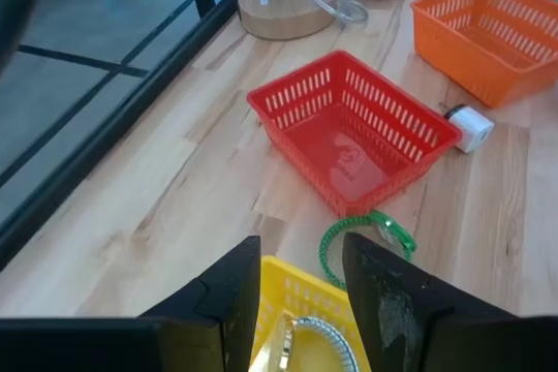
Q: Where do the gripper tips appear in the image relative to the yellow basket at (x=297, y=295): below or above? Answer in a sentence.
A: The gripper tips appear above the yellow basket at (x=297, y=295) in the image.
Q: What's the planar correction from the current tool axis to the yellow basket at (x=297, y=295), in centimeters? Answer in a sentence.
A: To line the gripper up with the yellow basket at (x=297, y=295) in its own frame, it should move 0.4 cm to the right and 8.3 cm down.
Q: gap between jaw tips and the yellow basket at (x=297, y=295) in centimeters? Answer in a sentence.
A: That's about 11.8 cm.
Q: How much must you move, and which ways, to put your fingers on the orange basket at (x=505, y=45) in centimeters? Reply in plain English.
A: 25.4 cm to the right, 8.0 cm up and 31.9 cm forward from the fingertips.
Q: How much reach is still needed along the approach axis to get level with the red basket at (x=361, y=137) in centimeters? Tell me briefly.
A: Looks like 23.5 cm.
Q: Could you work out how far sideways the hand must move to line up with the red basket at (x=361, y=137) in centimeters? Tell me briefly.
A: Just about 7.5 cm to the right.
